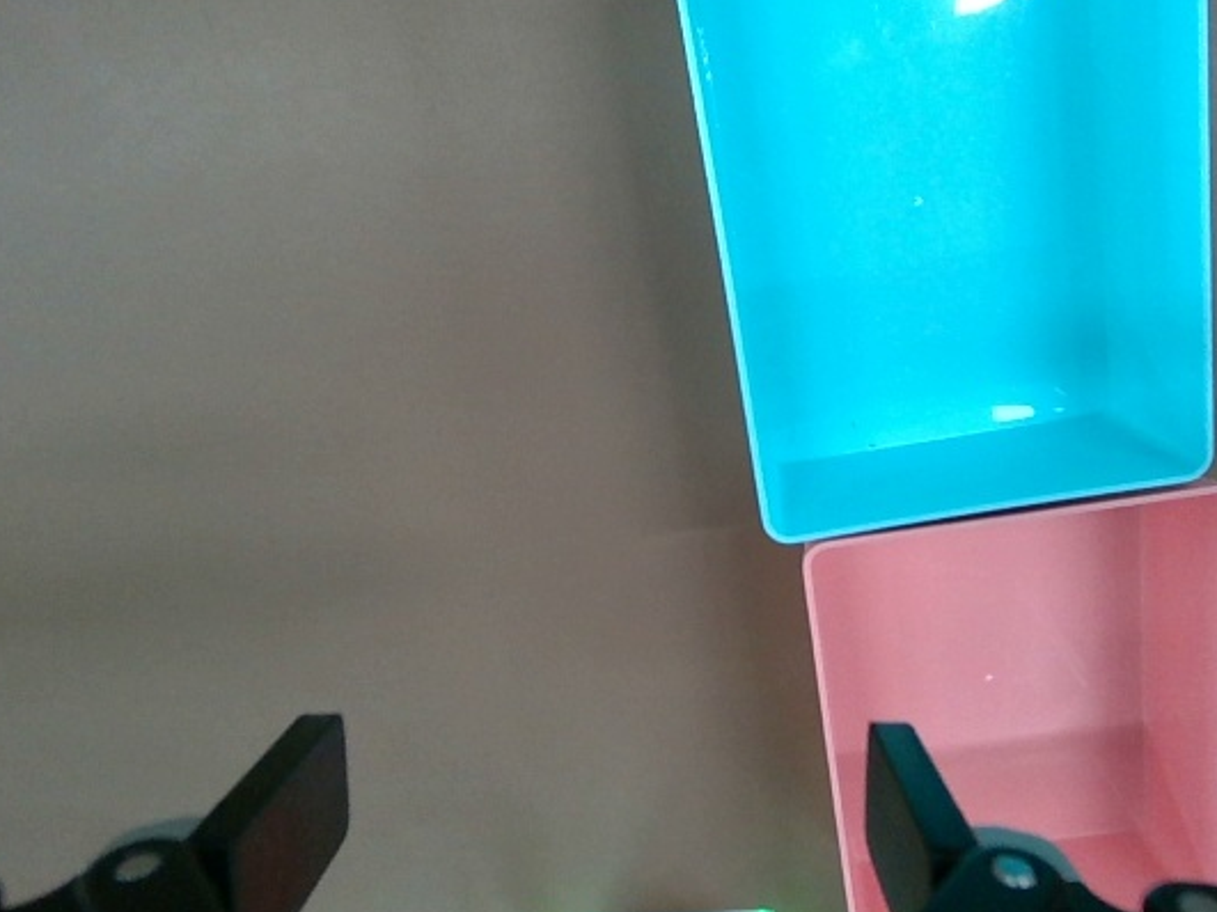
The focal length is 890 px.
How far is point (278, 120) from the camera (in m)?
0.528
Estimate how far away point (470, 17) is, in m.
0.510
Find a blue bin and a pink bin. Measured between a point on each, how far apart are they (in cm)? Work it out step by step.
Blue bin: at (949, 58), depth ≈ 50.8 cm
Pink bin: at (1057, 645), depth ≈ 60.5 cm
Difference across the image ≈ 37.8 cm
Depth difference = 60.5 − 50.8 = 9.7 cm
Distance = √(difference across the image² + depth difference²) = √(37.8² + 9.7²) = 39.0 cm
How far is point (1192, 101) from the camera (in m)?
0.423
